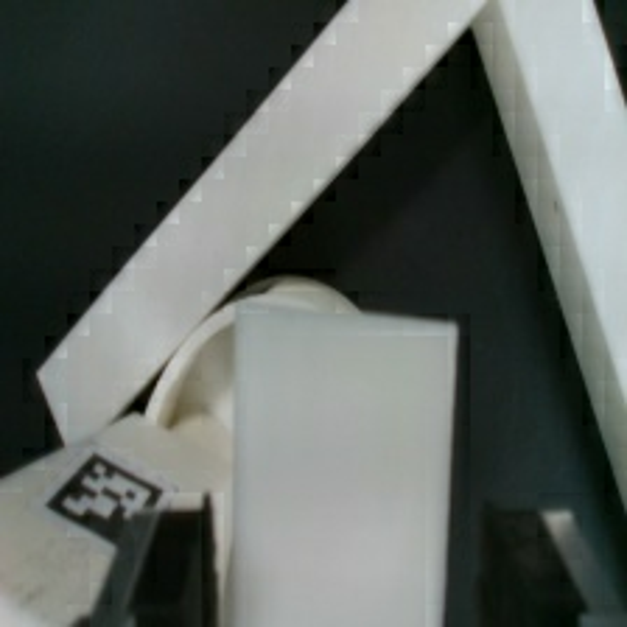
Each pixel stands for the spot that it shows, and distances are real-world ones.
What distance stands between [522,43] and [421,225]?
48mm

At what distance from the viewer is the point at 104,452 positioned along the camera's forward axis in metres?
0.121

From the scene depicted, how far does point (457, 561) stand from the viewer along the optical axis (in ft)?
0.552

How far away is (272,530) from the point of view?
0.075 meters

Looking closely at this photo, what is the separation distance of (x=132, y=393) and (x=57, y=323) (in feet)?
0.177

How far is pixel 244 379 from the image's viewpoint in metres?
0.073

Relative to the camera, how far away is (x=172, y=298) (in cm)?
13.7

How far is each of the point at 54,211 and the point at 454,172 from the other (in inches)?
5.85

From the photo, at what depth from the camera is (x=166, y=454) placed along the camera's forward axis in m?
0.124

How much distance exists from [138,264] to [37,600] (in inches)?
2.65

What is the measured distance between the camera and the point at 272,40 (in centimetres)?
15.5

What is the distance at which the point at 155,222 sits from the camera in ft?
0.544

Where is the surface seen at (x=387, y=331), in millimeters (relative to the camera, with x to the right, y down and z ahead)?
(11, 2, 70)

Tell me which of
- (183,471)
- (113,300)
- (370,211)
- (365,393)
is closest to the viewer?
(365,393)

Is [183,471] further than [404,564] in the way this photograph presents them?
Yes

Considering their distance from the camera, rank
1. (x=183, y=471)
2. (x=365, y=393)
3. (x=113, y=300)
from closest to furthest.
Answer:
1. (x=365, y=393)
2. (x=183, y=471)
3. (x=113, y=300)

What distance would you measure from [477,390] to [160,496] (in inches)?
4.35

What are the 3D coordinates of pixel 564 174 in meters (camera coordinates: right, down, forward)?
(0.068, -0.021, 0.122)

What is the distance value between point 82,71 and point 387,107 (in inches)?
4.46

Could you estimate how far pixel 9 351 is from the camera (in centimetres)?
17.5

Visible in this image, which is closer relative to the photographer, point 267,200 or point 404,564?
point 404,564

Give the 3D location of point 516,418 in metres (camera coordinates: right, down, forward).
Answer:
(0.072, 0.022, 0.161)

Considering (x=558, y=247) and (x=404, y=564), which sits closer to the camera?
(x=404, y=564)
